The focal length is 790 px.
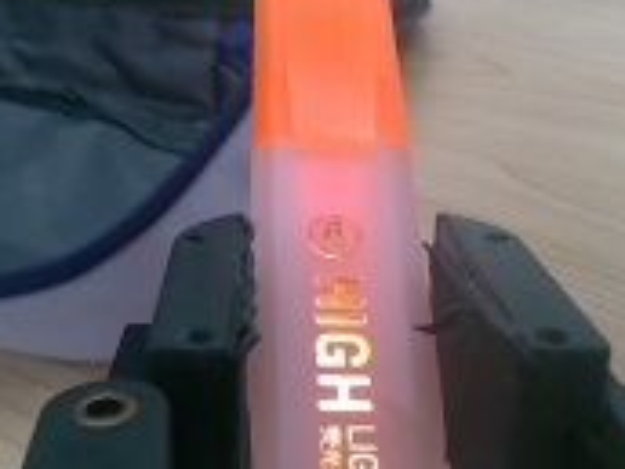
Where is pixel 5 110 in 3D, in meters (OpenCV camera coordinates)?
(-0.116, -0.047, 0.292)

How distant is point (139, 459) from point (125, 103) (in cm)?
23.8

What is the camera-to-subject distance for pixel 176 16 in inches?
10.34

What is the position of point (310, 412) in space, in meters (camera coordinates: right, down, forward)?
(0.000, 0.019, 0.086)

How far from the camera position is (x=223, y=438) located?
7.6 cm

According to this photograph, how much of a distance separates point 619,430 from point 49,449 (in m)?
0.048

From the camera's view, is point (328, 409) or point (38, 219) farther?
point (38, 219)

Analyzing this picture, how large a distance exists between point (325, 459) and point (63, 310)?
12.0cm

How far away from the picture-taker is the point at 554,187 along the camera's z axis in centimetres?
24.3

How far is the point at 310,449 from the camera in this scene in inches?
3.30

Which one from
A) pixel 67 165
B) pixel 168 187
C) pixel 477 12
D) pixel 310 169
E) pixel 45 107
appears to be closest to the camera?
pixel 310 169

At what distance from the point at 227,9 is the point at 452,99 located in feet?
0.277

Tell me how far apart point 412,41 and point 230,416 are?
10.04 inches

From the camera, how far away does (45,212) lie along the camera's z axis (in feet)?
0.808

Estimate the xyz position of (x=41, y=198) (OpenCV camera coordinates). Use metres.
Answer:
(-0.088, -0.012, 0.253)

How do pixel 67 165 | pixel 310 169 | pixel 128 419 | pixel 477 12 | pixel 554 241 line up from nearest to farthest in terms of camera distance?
pixel 128 419 → pixel 310 169 → pixel 554 241 → pixel 67 165 → pixel 477 12

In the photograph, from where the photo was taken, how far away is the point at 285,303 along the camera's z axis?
9.3cm

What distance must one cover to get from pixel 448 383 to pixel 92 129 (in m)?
0.216

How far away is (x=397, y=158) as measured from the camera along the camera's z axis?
4.34 inches

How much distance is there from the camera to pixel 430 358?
0.303 ft

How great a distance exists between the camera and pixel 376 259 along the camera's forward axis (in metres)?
0.097

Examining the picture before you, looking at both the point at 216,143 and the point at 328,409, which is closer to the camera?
the point at 328,409

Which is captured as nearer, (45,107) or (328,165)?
(328,165)
